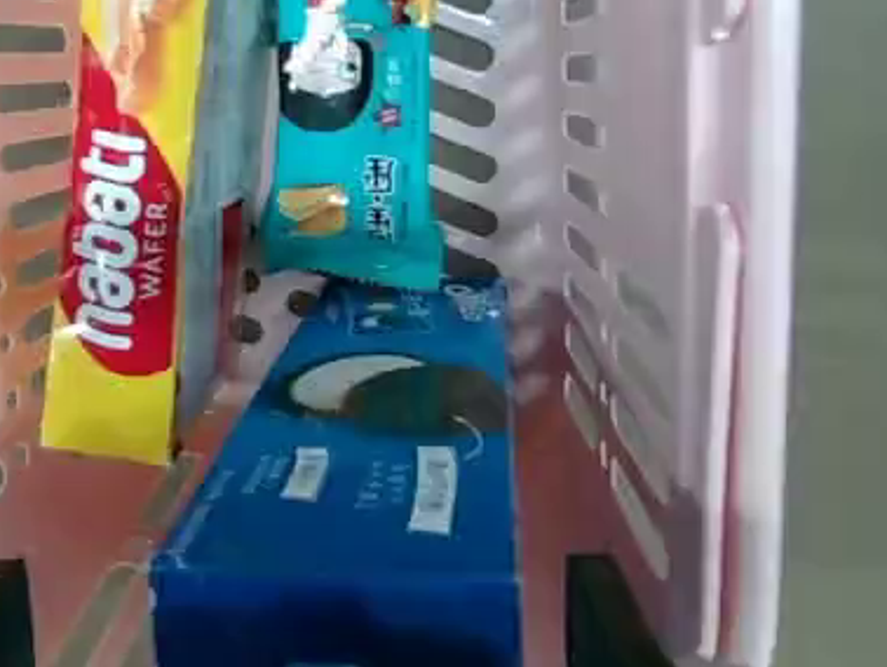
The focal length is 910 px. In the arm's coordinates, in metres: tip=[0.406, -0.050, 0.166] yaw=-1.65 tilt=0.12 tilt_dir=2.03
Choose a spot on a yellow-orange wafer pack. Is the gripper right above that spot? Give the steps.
Yellow-orange wafer pack: pixel (146, 146)
Going straight down, the gripper lands at: (307, 562)
Offset right in the picture ≈ -0.046 m
Offset up in the picture ≈ 0.067 m
Picture right, in the arm's axes = (cos(yaw), sin(yaw)) = (cos(-1.65), sin(-1.65)) = (-0.079, -0.997)
Picture up, in the arm's axes = (-sin(yaw), cos(yaw)) = (0.997, -0.079)
Move = offset right × picture right + offset up × picture up = -0.046 × (-0.079, -0.997) + 0.067 × (0.997, -0.079) = (0.070, 0.041) m
Goal = tip + move = (0.406, -0.050) + (0.070, 0.041) = (0.476, -0.009) m
Distance to move = √(0.070² + 0.041²) = 0.081 m
Lined up (within 0.02 m)? 0.081 ≥ 0.02, so no
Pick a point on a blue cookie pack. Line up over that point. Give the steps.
Blue cookie pack: pixel (355, 548)
Going straight down, the gripper lands at: (307, 562)
Offset right in the picture ≈ 0.009 m
Offset up in the picture ≈ 0.008 m
Picture right, in the arm's axes = (cos(yaw), sin(yaw)) = (cos(-1.65), sin(-1.65)) = (-0.079, -0.997)
Picture up, in the arm's axes = (-sin(yaw), cos(yaw)) = (0.997, -0.079)
Move = offset right × picture right + offset up × picture up = 0.009 × (-0.079, -0.997) + 0.008 × (0.997, -0.079) = (0.007, -0.010) m
Goal = tip + move = (0.406, -0.050) + (0.007, -0.010) = (0.413, -0.060) m
Distance to move = √(0.007² + (-0.010)²) = 0.012 m
Lined up to begin with (within 0.02 m)? 0.012 < 0.02, so yes
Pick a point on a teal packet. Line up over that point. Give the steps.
Teal packet: pixel (355, 99)
Going straight down, the gripper lands at: (307, 562)
Offset right in the picture ≈ -0.005 m, ignoring height (the point only appears right of the landing spot because of the viewpoint)
Offset up in the picture ≈ 0.075 m
Picture right, in the arm's axes = (cos(yaw), sin(yaw)) = (cos(-1.65), sin(-1.65)) = (-0.079, -0.997)
Picture up, in the arm's axes = (-sin(yaw), cos(yaw)) = (0.997, -0.079)
Move = offset right × picture right + offset up × picture up = -0.005 × (-0.079, -0.997) + 0.075 × (0.997, -0.079) = (0.075, -0.001) m
Goal = tip + move = (0.406, -0.050) + (0.075, -0.001) = (0.481, -0.051) m
Distance to move = √(0.075² + (-0.001)²) = 0.075 m
Lined up to begin with (within 0.02 m)? 0.075 ≥ 0.02, so no
